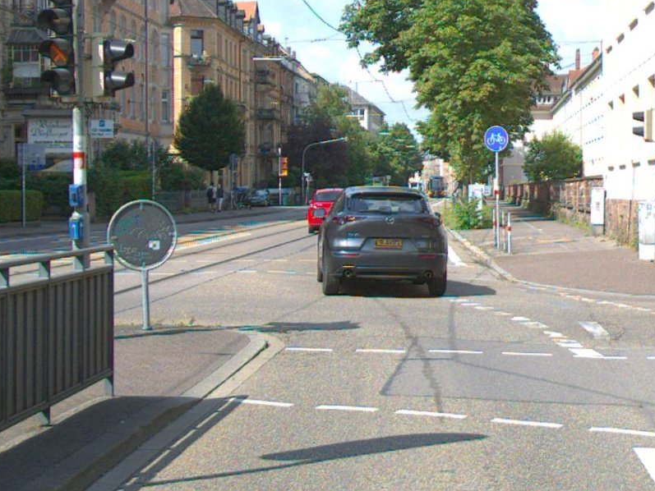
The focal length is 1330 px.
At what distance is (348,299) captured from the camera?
18.8 meters

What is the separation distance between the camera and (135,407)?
8940 millimetres

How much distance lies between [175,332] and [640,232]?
14.0m

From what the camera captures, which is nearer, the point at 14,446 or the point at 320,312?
the point at 14,446

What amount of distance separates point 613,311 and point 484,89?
35921mm

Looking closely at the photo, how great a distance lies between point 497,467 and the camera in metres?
7.40

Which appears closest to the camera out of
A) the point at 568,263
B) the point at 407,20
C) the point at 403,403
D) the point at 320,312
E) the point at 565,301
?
the point at 403,403

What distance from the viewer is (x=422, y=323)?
49.5 ft

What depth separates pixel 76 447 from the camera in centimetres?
757

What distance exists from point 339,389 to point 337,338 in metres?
3.23

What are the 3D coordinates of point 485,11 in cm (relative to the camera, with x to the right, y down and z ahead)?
(630, -899, 5284)

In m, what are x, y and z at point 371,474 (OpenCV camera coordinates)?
(0.25, 1.20, 7.34)

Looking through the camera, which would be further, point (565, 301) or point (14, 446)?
point (565, 301)

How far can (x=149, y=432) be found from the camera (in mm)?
8358

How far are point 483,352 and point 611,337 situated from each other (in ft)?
7.39

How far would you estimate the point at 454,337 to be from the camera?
13881 millimetres

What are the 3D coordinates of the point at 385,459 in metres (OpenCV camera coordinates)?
(0.34, 1.17, 7.73)

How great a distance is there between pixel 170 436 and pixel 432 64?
56442 mm

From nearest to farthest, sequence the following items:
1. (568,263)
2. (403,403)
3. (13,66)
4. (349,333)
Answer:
1. (403,403)
2. (349,333)
3. (568,263)
4. (13,66)

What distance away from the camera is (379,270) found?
1836 cm

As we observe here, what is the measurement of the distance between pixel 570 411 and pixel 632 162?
20837 mm

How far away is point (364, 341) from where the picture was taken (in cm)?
1343
